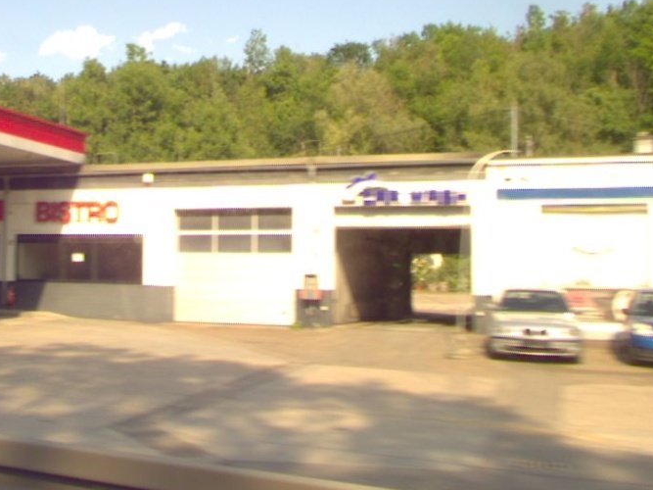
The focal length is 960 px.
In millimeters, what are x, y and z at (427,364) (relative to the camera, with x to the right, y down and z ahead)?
(1845, 2225, 19802)

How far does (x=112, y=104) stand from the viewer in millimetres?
70252

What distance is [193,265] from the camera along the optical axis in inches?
1084

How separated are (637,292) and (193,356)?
11106 mm

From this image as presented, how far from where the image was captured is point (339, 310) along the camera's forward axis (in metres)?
27.9

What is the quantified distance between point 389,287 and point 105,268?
10.2 metres

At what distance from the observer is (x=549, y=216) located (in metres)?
25.4

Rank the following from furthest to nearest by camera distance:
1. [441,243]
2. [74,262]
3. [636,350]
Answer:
[441,243] > [74,262] > [636,350]

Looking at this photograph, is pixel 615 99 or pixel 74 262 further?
pixel 615 99

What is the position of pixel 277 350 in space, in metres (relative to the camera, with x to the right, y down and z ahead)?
(-1.13, 2.20, 21.31)

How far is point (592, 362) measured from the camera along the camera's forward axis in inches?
840

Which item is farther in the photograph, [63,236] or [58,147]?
[63,236]

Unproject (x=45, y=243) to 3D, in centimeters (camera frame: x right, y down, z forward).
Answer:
(-851, 0, 2832)

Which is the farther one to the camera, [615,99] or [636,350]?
[615,99]

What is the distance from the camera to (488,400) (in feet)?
50.7

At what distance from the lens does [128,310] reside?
27.6 m

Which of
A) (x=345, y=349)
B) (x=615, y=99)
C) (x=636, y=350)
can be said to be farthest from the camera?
(x=615, y=99)

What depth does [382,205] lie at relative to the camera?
26.0m

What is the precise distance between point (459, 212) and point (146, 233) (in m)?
8.66

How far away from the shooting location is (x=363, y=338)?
2484 centimetres

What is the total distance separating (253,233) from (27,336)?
772cm

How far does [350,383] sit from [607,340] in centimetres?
1016

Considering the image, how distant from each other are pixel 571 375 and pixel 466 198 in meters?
7.43
